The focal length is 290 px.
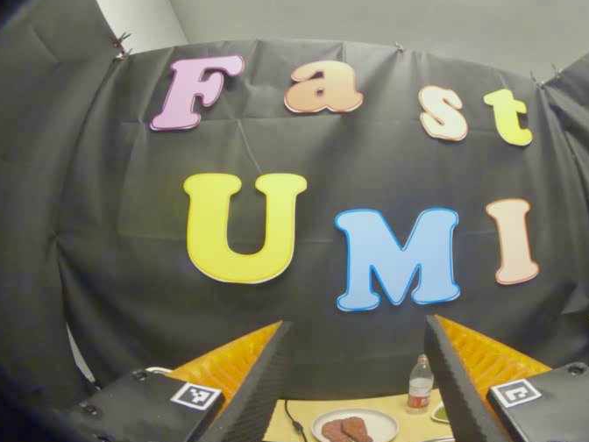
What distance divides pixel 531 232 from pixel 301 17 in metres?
2.64

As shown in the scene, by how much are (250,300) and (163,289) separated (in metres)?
0.27

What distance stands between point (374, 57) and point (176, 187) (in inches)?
36.55

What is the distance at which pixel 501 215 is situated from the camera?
713 mm

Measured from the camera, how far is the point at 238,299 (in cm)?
74.2

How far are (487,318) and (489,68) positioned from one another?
1.25 metres

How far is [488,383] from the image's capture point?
6.8 centimetres

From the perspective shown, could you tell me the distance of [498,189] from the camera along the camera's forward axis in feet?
2.44

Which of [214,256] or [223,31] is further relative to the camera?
[223,31]

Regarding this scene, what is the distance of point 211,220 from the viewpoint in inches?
30.49

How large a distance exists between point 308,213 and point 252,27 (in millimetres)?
2553

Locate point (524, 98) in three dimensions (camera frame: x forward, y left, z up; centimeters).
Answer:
(83.4, -103.0, 63.4)

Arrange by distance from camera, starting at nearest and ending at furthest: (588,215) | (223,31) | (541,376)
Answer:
1. (541,376)
2. (588,215)
3. (223,31)

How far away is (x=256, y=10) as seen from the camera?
1913mm

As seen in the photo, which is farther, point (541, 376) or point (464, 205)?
point (464, 205)

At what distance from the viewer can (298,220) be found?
2.544ft

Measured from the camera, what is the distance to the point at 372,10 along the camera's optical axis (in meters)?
1.71

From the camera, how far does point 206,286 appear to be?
0.75 meters

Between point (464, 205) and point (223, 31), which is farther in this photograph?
point (223, 31)

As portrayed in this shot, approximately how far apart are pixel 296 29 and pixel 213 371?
289.3cm

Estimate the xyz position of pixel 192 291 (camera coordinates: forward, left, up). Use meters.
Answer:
(0.746, 0.300, -0.230)

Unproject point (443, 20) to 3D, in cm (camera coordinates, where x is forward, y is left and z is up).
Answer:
(155.7, -119.1, 198.6)

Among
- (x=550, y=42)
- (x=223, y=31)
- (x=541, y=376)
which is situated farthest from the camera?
(x=223, y=31)
